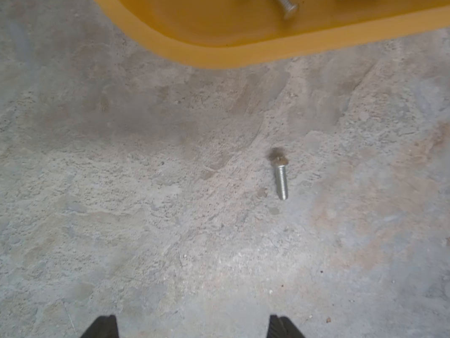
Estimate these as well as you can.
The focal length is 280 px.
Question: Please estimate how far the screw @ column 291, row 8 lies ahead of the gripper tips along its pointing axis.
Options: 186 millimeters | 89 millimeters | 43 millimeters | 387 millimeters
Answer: 89 millimeters

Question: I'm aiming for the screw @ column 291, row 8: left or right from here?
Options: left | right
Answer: right

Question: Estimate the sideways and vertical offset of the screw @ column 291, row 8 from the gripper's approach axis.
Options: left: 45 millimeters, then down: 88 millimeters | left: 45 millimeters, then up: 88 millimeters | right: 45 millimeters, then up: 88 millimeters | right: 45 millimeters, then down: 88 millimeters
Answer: right: 45 millimeters, then up: 88 millimeters

